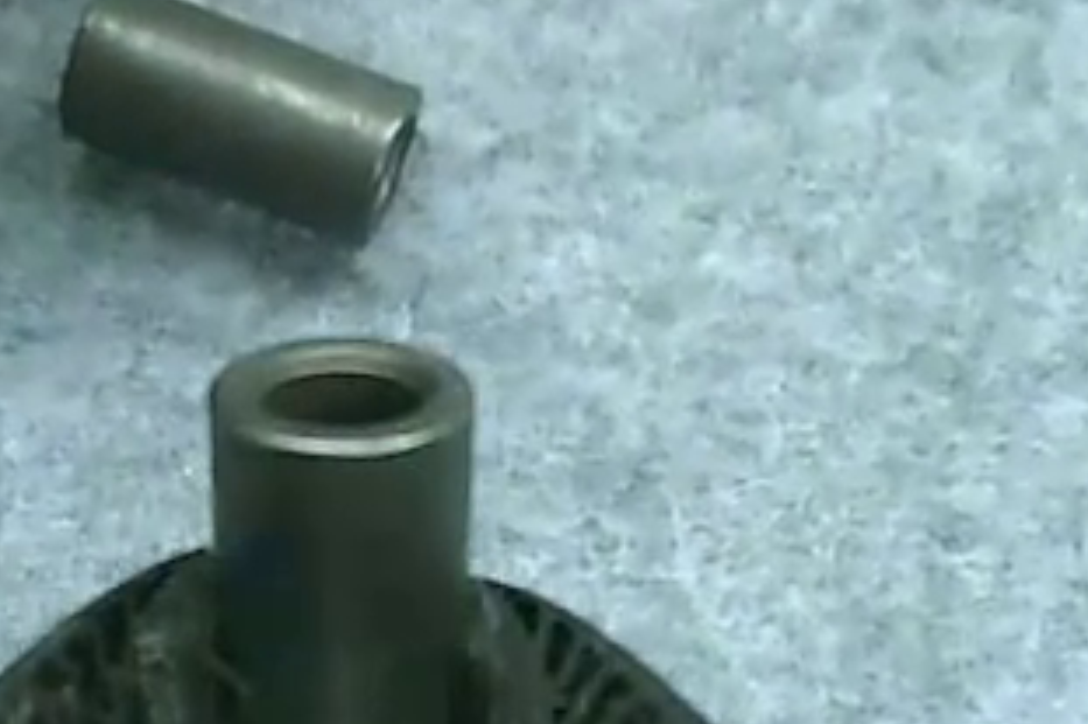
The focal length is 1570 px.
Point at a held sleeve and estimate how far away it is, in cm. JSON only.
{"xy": [344, 519], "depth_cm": 10.4}
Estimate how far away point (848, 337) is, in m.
0.173
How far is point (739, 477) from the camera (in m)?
0.172
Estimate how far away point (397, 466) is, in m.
0.103
